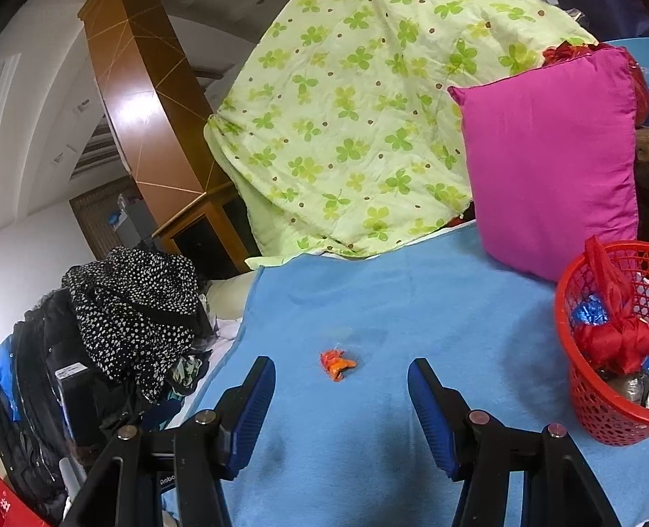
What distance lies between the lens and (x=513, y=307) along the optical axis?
38.9 centimetres

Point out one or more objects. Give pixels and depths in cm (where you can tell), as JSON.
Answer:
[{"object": "red mesh basket", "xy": [609, 418]}, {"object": "wooden cabinet", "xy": [150, 115], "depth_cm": 96.9}]

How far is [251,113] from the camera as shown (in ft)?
3.578

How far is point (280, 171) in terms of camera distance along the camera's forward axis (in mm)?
1113

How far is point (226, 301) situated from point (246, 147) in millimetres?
661

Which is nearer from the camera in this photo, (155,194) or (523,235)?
(523,235)

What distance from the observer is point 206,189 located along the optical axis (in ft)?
3.609

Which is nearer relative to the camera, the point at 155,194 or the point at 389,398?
the point at 389,398

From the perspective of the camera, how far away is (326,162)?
41.86 inches

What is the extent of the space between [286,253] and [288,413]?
854 millimetres

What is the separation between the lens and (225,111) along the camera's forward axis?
112.6 centimetres

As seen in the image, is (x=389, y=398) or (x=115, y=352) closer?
(x=389, y=398)

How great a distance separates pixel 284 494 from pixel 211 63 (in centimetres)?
419.4

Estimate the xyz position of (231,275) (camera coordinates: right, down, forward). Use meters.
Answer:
(-0.430, 0.052, 1.250)

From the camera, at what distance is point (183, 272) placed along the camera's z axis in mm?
1038

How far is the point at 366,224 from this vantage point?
97.1 cm

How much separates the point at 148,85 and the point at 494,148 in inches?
53.11

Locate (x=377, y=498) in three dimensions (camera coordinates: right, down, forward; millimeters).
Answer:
(56, 262, 231)
